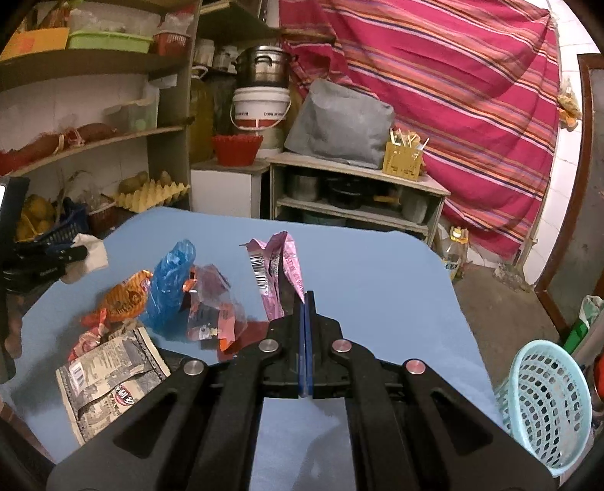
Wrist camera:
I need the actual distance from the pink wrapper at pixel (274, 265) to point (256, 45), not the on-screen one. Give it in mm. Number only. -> 1516
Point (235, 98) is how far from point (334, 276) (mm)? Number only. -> 1105
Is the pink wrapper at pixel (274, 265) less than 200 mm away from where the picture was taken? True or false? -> true
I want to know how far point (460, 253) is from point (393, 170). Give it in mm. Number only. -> 669
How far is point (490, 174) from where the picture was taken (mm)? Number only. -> 1028
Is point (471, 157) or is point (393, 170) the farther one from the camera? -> point (471, 157)
